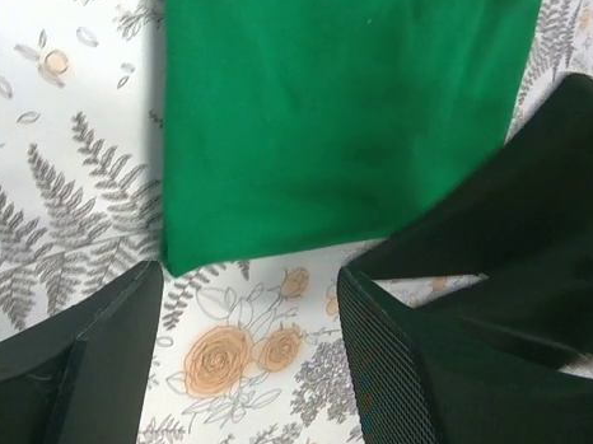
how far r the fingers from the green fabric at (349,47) 12.8 centimeters
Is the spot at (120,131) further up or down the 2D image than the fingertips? up
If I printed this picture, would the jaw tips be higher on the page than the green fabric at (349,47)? no
